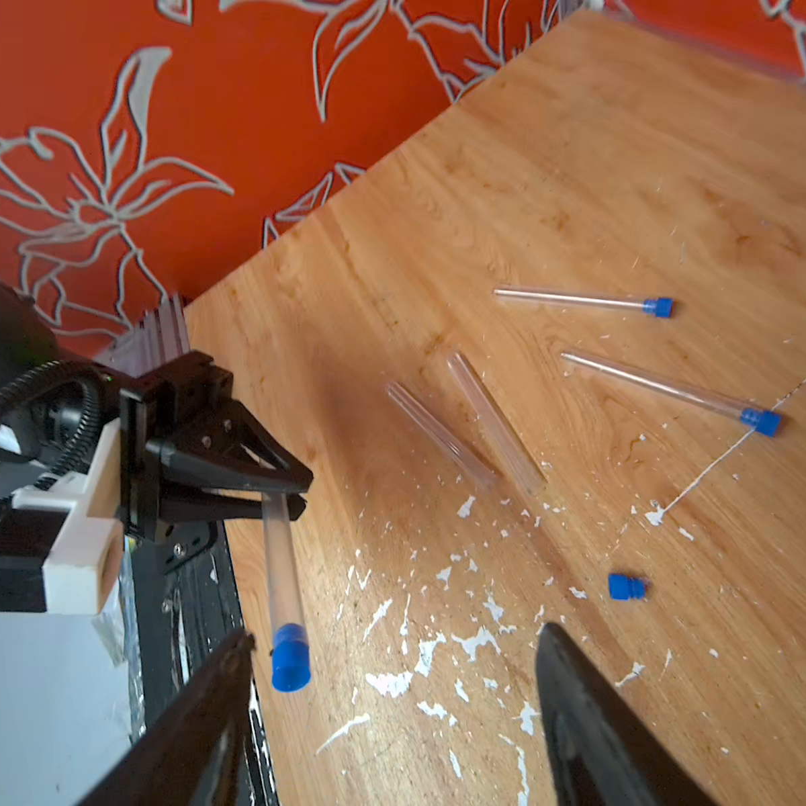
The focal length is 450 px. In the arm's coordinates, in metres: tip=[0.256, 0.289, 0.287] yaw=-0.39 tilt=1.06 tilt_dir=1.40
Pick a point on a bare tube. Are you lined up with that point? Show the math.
Bare tube: at (514, 460)
Spot straight below the gripper: (542, 681)
Error right in the picture ~ 0.001 m
Error up in the picture ~ 0.152 m
Picture right, in the arm's axes = (cos(yaw), sin(yaw)) = (cos(-0.39), sin(-0.39)) = (0.925, -0.380)
Picture up, in the arm's axes = (-sin(yaw), cos(yaw)) = (0.380, 0.925)
Move = error right * picture right + error up * picture up = 0.001 * (0.925, -0.380) + 0.152 * (0.380, 0.925) = (0.059, 0.140) m
Goal = tip + move = (0.256, 0.289) + (0.059, 0.140) = (0.315, 0.429) m
Distance to move = sqrt(0.059**2 + 0.140**2) = 0.152 m
Lined up (within 0.02 m)? 0.152 >= 0.02, so no
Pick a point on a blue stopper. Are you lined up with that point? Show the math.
Blue stopper: at (766, 421)
Spot straight below the gripper: (542, 681)
Error right in the picture ~ 0.179 m
Error up in the picture ~ 0.146 m
Picture right, in the arm's axes = (cos(yaw), sin(yaw)) = (cos(-0.39), sin(-0.39)) = (0.925, -0.380)
Picture up, in the arm's axes = (-sin(yaw), cos(yaw)) = (0.380, 0.925)
Move = error right * picture right + error up * picture up = 0.179 * (0.925, -0.380) + 0.146 * (0.380, 0.925) = (0.221, 0.067) m
Goal = tip + move = (0.256, 0.289) + (0.221, 0.067) = (0.477, 0.356) m
Distance to move = sqrt(0.221**2 + 0.067**2) = 0.231 m
Lined up (within 0.02 m)? 0.231 >= 0.02, so no
